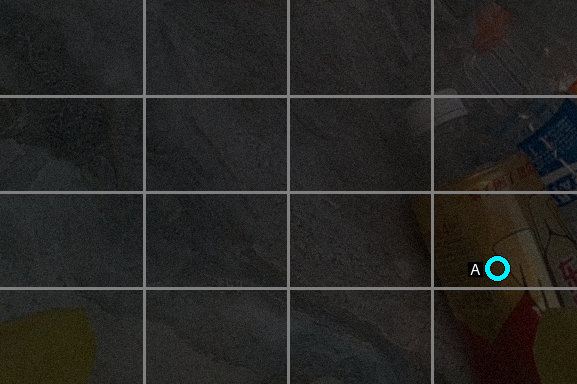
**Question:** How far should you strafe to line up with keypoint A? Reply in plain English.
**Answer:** To line the gripper up with keypoint A, it needs to move 85 mm to the right.

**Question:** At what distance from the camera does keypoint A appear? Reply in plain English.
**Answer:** Looking through the camera, keypoint A is about 205 mm away.

